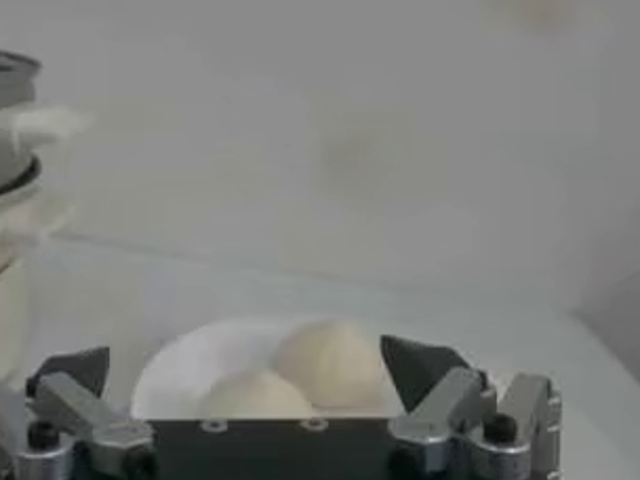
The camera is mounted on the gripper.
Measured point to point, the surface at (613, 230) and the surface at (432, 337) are 24.2 centimeters apart.
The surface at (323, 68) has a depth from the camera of 70.2 centimeters.
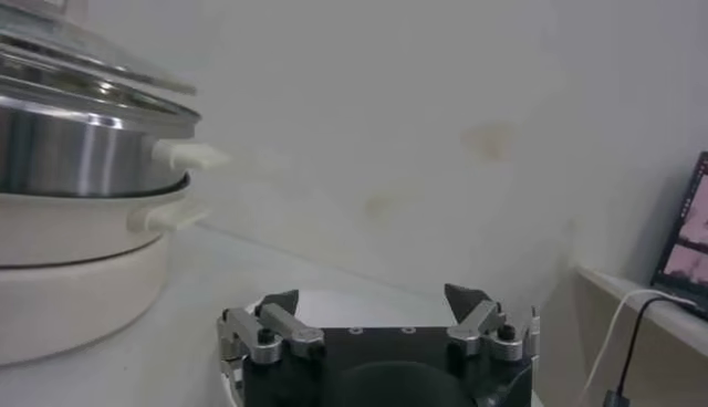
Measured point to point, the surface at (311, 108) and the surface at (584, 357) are 72.1 centimeters apart.
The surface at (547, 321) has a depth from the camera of 71.3 centimeters.
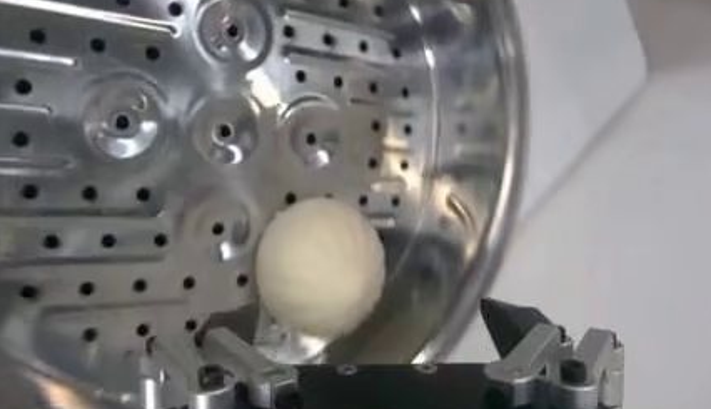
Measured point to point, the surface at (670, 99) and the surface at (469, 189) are 47.8 centimeters apart.
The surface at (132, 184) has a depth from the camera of 26.5 centimeters.
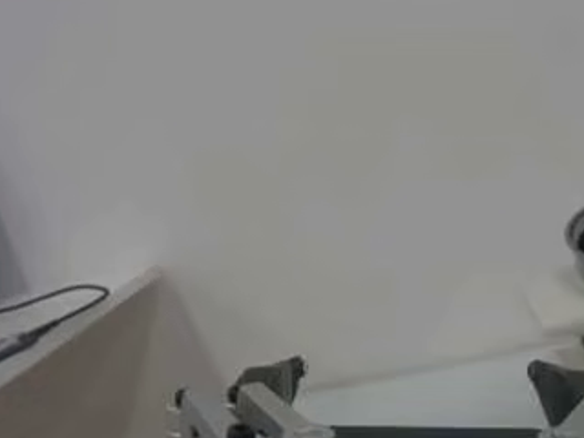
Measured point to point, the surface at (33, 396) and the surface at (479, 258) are 63.8 centimeters apart.
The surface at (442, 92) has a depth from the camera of 66.4 centimeters.
